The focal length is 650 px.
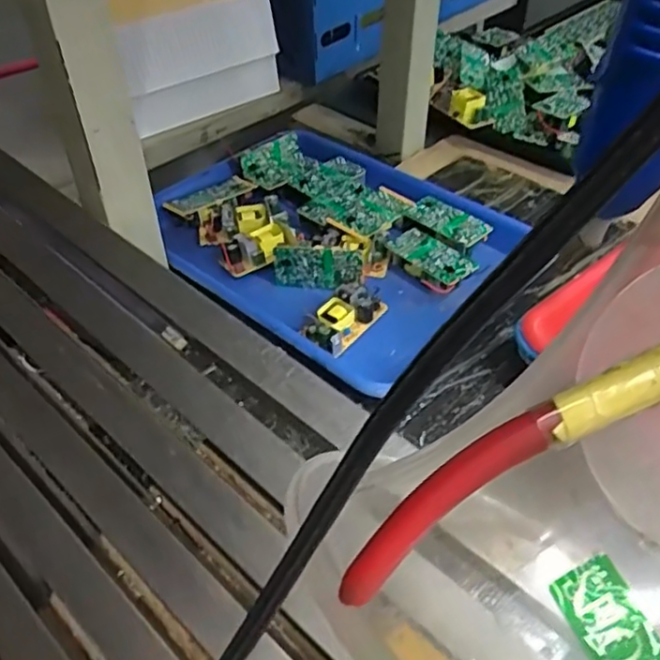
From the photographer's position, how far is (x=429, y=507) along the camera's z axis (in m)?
0.143

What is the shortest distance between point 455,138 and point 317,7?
25.5 cm

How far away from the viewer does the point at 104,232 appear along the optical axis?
43.3 centimetres

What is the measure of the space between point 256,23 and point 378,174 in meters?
0.297

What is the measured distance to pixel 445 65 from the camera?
0.811 m

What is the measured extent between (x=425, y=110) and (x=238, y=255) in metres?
0.295

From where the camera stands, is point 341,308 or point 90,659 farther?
point 341,308

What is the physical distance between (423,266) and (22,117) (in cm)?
56.0

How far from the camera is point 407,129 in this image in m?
0.708

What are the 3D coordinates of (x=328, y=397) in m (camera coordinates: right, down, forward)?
(-0.001, 0.035, 0.337)

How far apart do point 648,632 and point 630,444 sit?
0.039 meters

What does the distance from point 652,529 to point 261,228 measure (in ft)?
1.621

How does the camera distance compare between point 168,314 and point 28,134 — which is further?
point 28,134

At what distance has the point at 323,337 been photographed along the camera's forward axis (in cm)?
49.7

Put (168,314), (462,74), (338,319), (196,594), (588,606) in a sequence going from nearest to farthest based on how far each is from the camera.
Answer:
(588,606) < (196,594) < (168,314) < (338,319) < (462,74)

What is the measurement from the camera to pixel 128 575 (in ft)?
1.068

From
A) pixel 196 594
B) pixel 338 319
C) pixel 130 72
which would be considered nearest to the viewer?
pixel 196 594

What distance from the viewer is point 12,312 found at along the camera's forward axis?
43.9 cm

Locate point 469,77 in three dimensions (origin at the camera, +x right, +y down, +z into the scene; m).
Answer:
(0.167, -0.302, 0.780)

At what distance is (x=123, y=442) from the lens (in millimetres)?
351

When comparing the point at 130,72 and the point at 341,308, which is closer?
the point at 341,308

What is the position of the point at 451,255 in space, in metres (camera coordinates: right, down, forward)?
(0.105, -0.065, 0.564)

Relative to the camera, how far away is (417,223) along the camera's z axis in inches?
23.92
